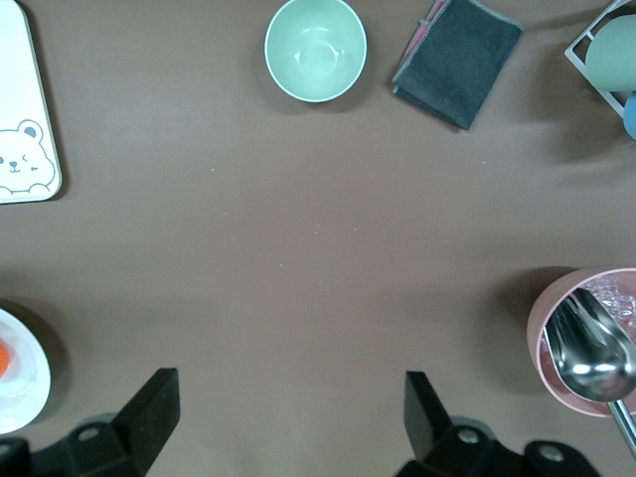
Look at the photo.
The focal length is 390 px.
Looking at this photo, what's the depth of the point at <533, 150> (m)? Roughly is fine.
0.51m.
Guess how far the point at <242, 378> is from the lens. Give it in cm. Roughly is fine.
59cm.
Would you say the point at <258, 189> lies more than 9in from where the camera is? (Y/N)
Y.
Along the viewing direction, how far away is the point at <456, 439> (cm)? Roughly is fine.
10cm.
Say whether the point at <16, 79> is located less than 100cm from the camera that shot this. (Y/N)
Y.
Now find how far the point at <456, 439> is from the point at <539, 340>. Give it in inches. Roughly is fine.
17in.
